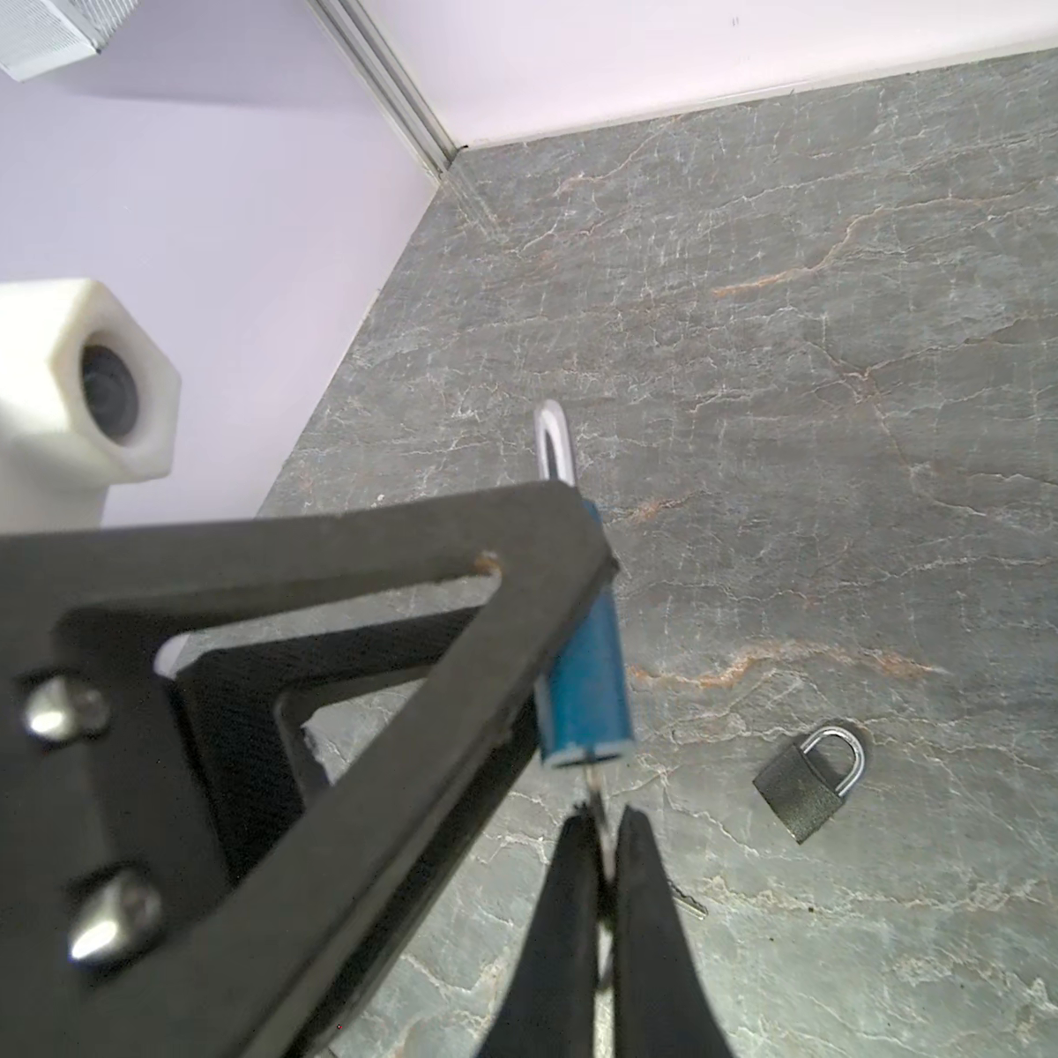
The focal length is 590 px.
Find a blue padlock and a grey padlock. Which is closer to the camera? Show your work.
Blue padlock: pixel (586, 677), depth ~ 8.4 cm
Grey padlock: pixel (806, 780), depth ~ 27.7 cm
Compare the depths: 8.4 < 27.7
Answer: blue padlock
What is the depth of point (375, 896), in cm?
6.3
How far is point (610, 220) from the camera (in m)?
0.530
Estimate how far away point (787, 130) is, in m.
0.477
